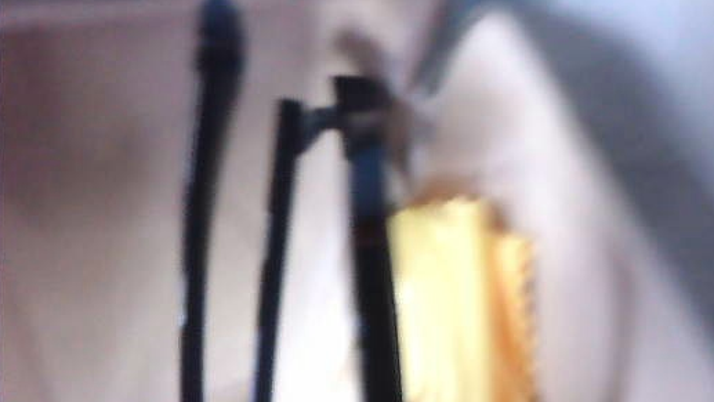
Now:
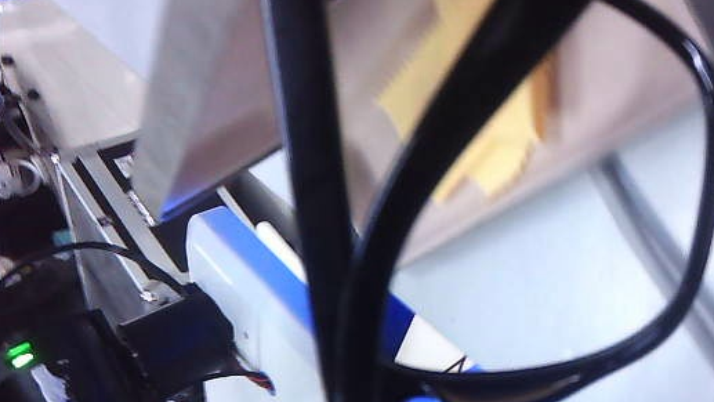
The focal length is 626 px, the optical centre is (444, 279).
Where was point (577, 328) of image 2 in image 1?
out of view
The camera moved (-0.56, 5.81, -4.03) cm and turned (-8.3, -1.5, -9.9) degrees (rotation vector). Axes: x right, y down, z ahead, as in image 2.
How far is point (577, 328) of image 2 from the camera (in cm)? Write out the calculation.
Same point in image 1: out of view, so can't triangulate
Depth: about 20.1 cm
